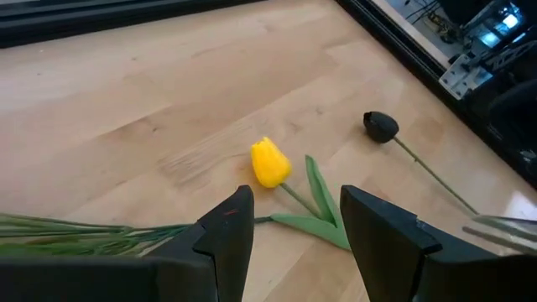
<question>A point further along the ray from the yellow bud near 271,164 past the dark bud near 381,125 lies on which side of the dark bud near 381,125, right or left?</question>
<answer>Right</answer>
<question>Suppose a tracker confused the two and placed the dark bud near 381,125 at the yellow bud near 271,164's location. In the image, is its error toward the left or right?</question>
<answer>Left</answer>
